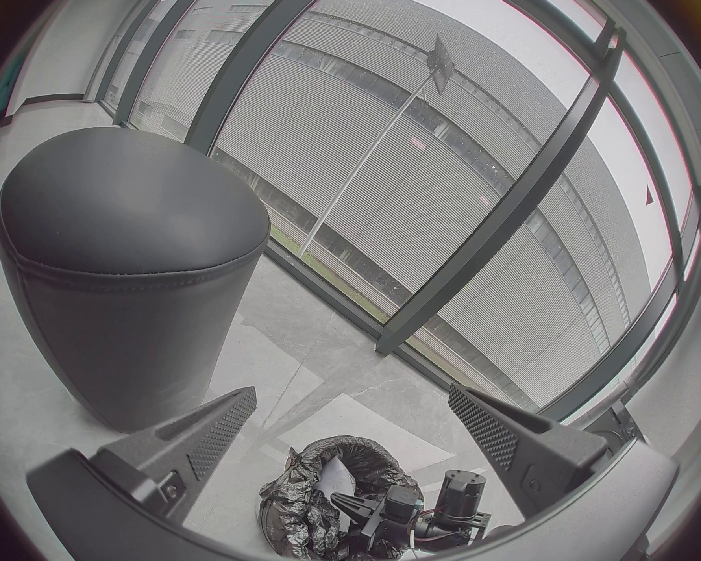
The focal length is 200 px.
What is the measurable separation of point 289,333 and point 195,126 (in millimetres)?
1164

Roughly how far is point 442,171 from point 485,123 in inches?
12.03

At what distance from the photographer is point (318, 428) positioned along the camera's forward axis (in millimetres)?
488

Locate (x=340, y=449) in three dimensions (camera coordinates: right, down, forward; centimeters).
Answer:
(-1.6, 27.6, 27.1)

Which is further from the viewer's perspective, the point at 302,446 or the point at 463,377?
the point at 463,377

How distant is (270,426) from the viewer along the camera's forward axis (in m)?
0.42

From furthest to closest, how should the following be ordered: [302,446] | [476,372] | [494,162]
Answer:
[476,372] → [494,162] → [302,446]

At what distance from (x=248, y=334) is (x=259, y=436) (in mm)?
309

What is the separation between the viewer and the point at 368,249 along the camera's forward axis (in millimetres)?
951

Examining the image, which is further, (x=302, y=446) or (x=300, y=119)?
(x=300, y=119)

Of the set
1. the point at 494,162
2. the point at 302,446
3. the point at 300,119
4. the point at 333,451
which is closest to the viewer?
the point at 333,451

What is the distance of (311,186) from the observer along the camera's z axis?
90.1 centimetres

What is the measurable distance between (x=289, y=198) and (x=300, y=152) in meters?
0.23

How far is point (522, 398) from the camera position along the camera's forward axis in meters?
1.00

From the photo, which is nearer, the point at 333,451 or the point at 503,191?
the point at 333,451

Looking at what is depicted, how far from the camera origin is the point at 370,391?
2.346 feet

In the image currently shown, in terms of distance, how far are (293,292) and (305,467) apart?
29.57 inches

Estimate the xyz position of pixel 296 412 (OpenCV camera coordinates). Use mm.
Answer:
(-149, 366, 492)

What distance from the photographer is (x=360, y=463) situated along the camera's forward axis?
0.29m

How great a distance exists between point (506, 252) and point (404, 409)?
0.81 m

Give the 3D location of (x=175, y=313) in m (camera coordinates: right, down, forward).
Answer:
(-0.120, 0.022, 0.112)

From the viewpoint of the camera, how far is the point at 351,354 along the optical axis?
32.29 inches

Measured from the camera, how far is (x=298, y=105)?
77.0 centimetres
